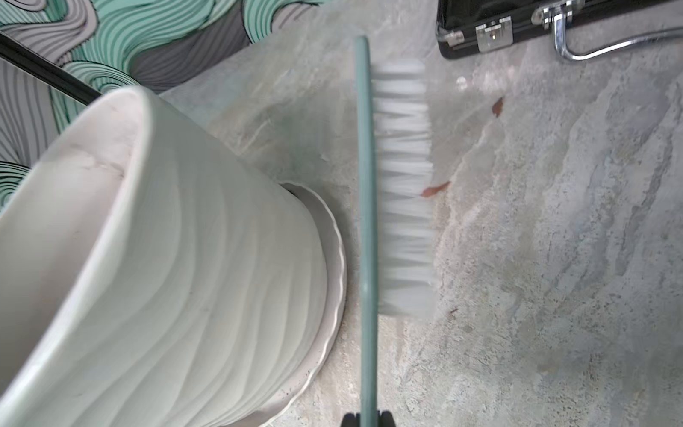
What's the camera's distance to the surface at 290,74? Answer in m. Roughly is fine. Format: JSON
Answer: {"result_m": 0.35}
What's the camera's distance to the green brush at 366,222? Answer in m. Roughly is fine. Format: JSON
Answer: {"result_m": 0.08}
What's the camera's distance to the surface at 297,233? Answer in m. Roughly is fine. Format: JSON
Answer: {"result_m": 0.21}
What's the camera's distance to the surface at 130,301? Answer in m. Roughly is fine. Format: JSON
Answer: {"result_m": 0.11}
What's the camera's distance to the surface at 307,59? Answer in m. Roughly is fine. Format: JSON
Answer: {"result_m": 0.34}
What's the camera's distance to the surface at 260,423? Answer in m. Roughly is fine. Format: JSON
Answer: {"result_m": 0.24}
